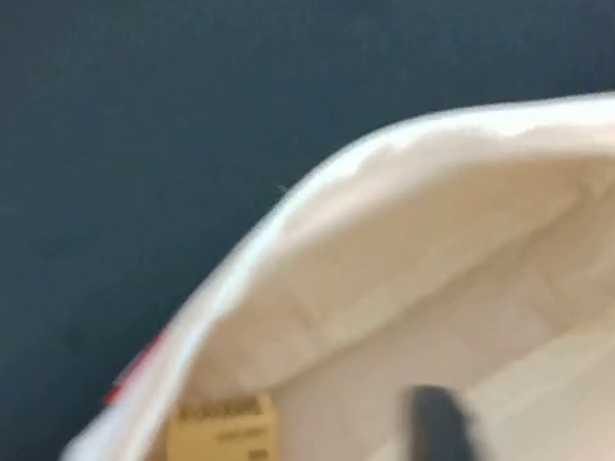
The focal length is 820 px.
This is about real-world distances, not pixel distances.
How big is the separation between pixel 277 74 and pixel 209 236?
0.066m

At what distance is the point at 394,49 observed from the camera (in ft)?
1.035

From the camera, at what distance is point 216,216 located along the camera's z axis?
0.293m

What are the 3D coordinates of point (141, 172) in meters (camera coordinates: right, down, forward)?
(-0.060, -0.021, 0.296)

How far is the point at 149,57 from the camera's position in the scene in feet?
1.004

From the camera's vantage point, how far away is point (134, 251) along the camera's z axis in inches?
11.36

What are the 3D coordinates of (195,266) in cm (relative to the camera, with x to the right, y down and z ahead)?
(-4.0, 1.3, 28.9)

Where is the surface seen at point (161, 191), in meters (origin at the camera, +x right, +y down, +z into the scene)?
(-0.053, -0.014, 0.294)

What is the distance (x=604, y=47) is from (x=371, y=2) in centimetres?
8.9

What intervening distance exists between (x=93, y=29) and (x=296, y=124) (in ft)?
0.279

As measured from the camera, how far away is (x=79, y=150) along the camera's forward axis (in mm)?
296

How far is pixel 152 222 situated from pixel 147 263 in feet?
0.049

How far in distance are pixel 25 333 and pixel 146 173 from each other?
0.070m

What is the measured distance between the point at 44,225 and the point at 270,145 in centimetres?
8.6

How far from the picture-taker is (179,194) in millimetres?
294

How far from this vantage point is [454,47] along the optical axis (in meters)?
0.316

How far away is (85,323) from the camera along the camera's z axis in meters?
0.282

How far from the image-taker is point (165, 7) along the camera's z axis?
0.312 m
